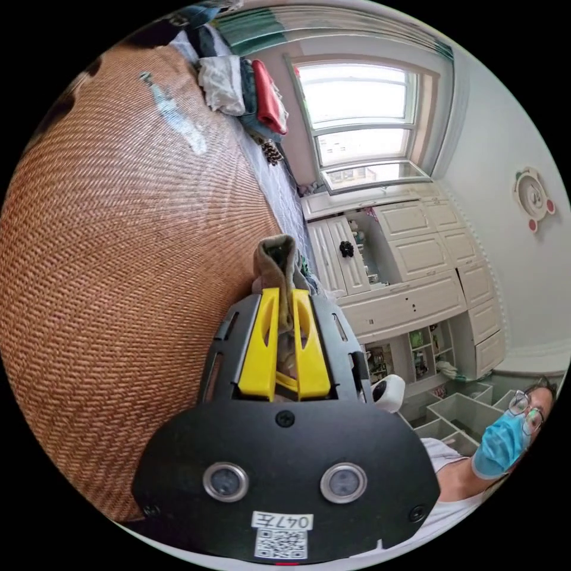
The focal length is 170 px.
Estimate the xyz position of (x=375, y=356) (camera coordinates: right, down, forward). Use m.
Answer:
(1.363, 1.021, 2.238)

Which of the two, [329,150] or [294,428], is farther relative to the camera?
[329,150]

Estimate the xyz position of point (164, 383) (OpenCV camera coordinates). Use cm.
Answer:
(-11.0, 8.4, 11.2)

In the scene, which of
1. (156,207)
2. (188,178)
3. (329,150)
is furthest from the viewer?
(329,150)

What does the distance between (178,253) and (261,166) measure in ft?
2.739

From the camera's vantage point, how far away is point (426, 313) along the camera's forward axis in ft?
5.456

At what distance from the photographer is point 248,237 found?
418 mm

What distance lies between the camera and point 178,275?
6.50 inches

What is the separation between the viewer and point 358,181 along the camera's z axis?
234.6 centimetres

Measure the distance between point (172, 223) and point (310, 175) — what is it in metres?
2.964

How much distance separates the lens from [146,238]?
12.6cm

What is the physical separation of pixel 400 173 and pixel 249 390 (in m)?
3.820

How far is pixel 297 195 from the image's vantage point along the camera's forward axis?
8.021ft

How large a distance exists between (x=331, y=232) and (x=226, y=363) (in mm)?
2499

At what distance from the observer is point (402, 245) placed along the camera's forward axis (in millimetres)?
1974

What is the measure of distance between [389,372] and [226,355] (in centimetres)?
305.2

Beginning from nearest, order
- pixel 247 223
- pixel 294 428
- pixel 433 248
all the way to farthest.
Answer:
1. pixel 294 428
2. pixel 247 223
3. pixel 433 248

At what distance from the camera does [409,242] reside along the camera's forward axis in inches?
76.83

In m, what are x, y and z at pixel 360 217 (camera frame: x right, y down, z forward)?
(1.187, -1.151, 2.391)

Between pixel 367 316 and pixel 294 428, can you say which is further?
pixel 367 316

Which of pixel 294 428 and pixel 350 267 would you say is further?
pixel 350 267

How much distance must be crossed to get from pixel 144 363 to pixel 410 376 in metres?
3.325

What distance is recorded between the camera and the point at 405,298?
1.800m
